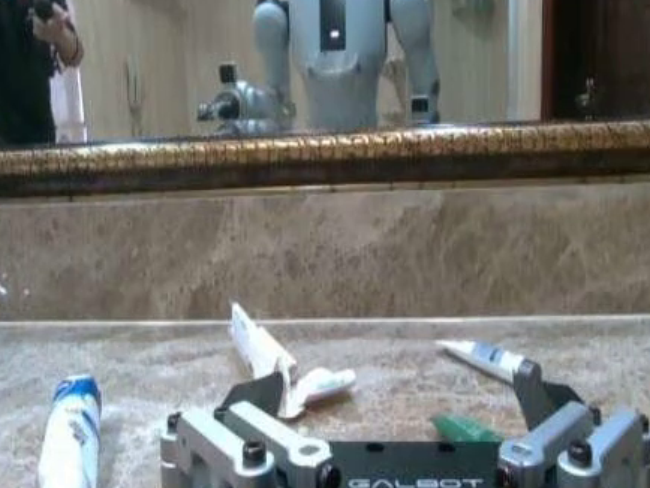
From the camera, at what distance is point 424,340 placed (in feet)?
1.816

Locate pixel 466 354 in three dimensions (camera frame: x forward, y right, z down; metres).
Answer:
(0.488, 0.145, 0.084)

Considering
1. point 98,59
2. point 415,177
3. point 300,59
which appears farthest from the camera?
point 98,59

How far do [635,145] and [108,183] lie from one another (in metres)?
0.632

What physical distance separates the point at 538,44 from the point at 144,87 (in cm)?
188.5

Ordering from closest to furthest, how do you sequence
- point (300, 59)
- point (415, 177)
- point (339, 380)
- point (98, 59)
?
point (339, 380), point (415, 177), point (300, 59), point (98, 59)

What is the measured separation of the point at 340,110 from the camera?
1378 millimetres

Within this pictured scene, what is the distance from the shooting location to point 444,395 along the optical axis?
0.449 m

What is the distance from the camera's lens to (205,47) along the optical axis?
2.588 metres

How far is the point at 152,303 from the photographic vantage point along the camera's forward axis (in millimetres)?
664

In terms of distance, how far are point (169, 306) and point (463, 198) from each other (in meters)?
0.391

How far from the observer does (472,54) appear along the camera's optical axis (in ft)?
7.671

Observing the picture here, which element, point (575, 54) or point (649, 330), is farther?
point (575, 54)

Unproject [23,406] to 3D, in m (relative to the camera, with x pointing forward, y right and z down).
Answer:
(0.509, -0.293, 0.119)

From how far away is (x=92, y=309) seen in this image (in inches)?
26.84

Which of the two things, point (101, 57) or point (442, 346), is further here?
point (101, 57)

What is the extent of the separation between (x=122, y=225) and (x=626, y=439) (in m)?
0.632

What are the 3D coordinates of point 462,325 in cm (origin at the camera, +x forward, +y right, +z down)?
(57.5, 16.5, 7.4)

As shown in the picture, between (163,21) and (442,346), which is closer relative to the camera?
(442,346)

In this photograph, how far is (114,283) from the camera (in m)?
0.670

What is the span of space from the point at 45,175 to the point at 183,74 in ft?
6.831

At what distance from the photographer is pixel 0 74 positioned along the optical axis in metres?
1.524

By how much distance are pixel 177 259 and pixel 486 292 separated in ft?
1.287
